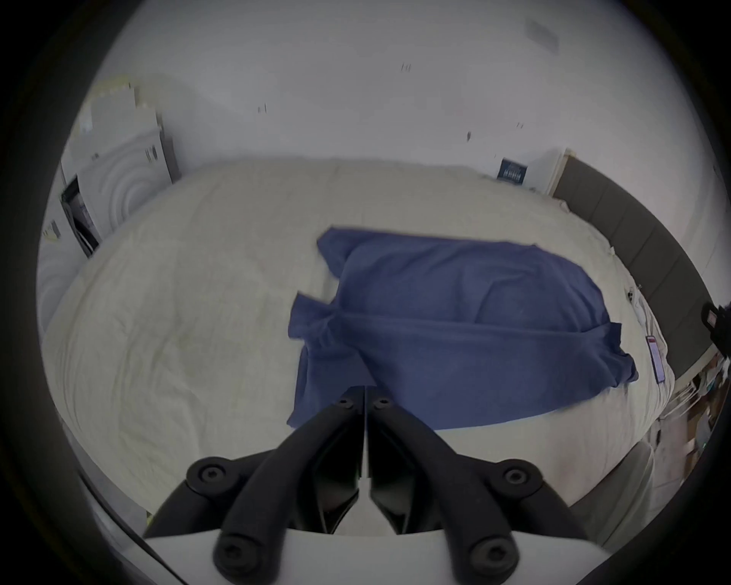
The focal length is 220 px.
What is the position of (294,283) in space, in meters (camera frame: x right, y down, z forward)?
(-0.103, -0.013, 0.301)

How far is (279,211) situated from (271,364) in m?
0.35

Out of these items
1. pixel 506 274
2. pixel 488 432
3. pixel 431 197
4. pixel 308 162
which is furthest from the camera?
pixel 308 162

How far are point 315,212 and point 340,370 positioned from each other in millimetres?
345

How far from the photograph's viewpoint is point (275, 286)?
0.30m

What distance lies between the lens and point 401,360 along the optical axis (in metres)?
0.23

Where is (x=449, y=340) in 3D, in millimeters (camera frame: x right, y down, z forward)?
(102, 59, 250)

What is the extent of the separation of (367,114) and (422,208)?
64.9 cm

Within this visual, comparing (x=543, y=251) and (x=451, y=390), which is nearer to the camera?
(x=451, y=390)

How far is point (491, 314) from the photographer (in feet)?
0.94

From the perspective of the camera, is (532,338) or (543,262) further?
(543,262)

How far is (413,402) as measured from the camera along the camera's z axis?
20.1 centimetres

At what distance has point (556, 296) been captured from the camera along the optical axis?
31.5 cm

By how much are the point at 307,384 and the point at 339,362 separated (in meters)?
0.04

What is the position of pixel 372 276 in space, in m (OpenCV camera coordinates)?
(0.010, -0.024, 0.307)

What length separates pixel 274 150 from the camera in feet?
2.78

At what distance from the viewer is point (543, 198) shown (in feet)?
2.51

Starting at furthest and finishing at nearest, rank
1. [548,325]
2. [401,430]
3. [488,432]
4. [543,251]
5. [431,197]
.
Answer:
1. [431,197]
2. [543,251]
3. [548,325]
4. [488,432]
5. [401,430]

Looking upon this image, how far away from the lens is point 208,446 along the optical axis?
14.8 cm

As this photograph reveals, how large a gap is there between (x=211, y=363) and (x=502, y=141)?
1.34m

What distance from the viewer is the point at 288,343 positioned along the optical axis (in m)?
0.24

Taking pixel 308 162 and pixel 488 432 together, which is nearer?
pixel 488 432

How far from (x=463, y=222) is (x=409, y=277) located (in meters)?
0.26
